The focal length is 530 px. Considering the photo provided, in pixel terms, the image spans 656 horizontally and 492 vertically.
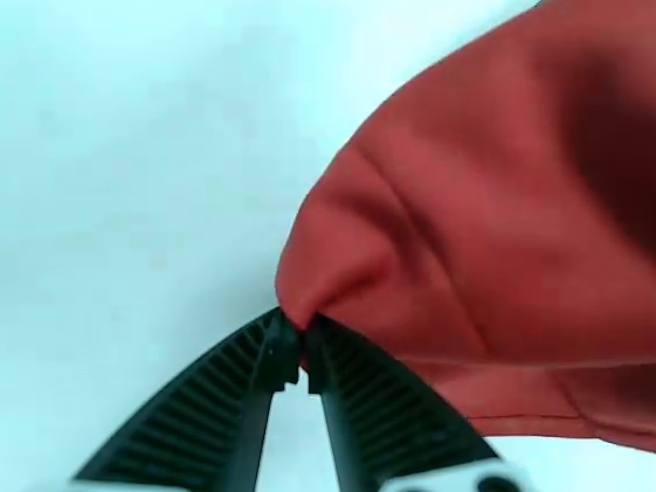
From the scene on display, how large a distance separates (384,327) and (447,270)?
2.6 centimetres

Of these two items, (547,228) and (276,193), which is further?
(276,193)

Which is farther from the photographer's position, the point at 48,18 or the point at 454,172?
the point at 48,18

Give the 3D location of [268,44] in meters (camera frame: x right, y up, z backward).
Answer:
(-0.026, 0.089, -0.236)

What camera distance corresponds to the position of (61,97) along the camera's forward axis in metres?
0.226

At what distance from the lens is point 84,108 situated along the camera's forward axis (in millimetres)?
228

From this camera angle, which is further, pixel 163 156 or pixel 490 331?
pixel 163 156

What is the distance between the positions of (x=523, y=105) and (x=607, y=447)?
19.5 centimetres

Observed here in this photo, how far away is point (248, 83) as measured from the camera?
0.236m

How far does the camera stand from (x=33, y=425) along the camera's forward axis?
0.746 ft

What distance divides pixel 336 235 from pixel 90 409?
15.2 centimetres

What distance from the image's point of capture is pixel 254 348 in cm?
11.7

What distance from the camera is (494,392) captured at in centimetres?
19.1

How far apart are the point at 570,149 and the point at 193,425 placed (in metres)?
0.132

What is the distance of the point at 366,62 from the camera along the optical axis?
0.242m

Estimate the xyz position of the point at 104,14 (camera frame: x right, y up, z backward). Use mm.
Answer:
(-95, 98, -228)

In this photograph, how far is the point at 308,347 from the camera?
0.126 meters

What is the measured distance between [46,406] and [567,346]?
0.208 metres

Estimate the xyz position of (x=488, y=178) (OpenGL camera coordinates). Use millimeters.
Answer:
(48, 20, -158)

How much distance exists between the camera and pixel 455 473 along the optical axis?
0.252ft

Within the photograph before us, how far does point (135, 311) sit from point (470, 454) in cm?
18.2
